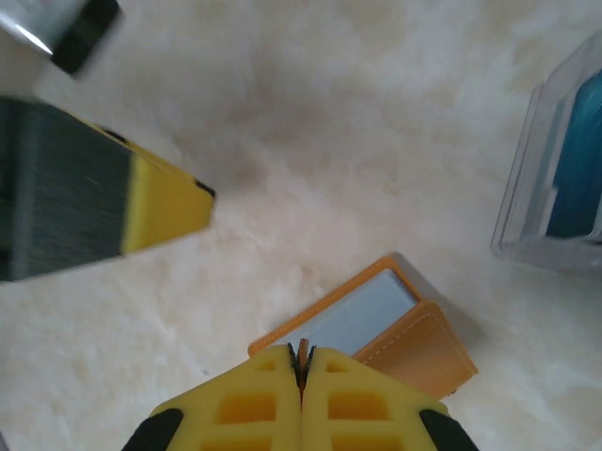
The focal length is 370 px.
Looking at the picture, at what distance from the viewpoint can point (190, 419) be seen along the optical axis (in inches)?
2.37

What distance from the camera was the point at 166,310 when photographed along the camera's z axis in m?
0.288

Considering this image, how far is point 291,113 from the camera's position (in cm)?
28.8

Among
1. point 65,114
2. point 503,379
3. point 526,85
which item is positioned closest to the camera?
point 65,114

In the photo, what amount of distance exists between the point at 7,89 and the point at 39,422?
46.7 cm

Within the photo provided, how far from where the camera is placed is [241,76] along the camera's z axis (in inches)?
12.62

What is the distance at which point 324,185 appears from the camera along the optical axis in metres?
0.259

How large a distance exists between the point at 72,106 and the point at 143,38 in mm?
115

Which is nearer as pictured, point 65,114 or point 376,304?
point 65,114

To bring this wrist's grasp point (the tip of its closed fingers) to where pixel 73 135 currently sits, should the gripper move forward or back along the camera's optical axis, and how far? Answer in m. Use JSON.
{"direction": "forward", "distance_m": 0.024}

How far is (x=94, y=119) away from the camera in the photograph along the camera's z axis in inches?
15.57

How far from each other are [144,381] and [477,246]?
253 mm

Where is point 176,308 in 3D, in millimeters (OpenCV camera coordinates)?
(-96, 61, 284)

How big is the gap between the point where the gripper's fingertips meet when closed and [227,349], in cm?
17.8

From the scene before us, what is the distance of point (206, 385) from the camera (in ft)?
0.236

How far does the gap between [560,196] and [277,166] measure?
18.1 centimetres

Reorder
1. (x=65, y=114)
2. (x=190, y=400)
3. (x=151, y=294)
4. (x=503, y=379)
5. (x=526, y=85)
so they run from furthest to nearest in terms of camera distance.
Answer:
(x=151, y=294) → (x=526, y=85) → (x=503, y=379) → (x=65, y=114) → (x=190, y=400)

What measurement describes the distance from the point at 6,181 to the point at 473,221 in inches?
8.50

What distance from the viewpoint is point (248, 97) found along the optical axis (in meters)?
0.311

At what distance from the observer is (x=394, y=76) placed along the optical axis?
0.258 m

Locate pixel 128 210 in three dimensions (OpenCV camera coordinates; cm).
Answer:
(-5.9, -0.6, 12.6)

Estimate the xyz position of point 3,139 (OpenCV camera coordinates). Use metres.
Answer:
(-0.093, -0.028, 0.114)

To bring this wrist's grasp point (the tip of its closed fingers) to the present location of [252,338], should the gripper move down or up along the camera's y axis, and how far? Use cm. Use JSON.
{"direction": "down", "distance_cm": 3.9}

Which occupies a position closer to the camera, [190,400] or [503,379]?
[190,400]

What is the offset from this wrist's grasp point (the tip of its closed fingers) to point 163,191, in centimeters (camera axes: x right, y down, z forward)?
(-5.0, -4.9, 3.9)

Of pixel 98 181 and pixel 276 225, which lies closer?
pixel 98 181

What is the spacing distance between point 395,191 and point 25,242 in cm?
19.3
